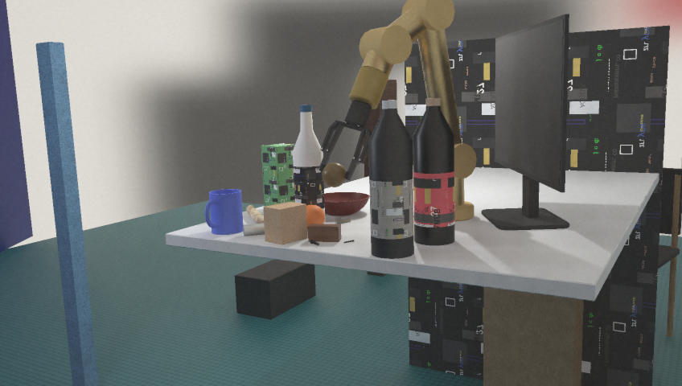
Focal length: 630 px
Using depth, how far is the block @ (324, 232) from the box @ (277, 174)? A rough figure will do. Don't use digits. Thirty-nine centimetres.
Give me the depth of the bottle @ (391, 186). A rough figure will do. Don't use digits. One hundred twenty-two centimetres.
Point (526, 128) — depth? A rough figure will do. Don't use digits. One hundred forty-nine centimetres.
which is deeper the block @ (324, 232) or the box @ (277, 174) The box.
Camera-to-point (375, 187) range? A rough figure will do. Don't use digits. One hundred twenty-four centimetres.
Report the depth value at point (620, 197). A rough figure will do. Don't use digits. One hundred eighty-two centimetres.
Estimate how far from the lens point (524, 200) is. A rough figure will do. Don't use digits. One hundred fifty-six centimetres.
